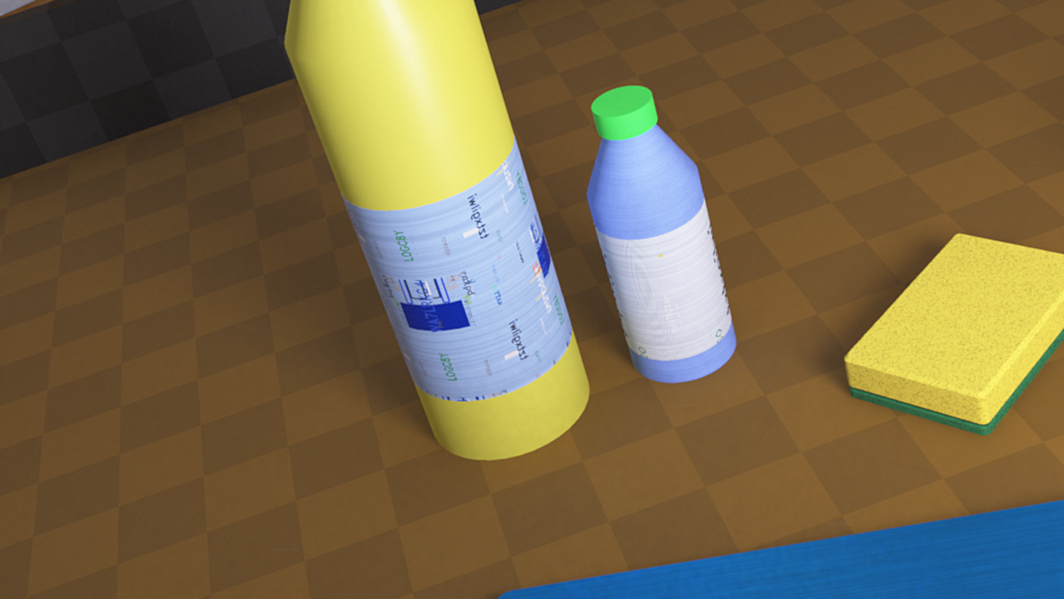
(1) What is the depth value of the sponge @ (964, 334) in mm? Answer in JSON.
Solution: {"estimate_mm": 705}
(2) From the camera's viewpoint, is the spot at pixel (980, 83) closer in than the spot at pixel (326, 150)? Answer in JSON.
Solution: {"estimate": false}
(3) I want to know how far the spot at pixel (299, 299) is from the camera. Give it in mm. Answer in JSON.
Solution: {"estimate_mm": 944}
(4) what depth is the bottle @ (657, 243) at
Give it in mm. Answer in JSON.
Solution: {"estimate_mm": 725}
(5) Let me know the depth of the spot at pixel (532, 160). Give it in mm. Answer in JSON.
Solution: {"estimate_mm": 1016}
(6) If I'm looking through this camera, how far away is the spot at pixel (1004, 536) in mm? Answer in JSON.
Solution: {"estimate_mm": 615}
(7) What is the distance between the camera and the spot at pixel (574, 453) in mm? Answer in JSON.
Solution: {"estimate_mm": 749}
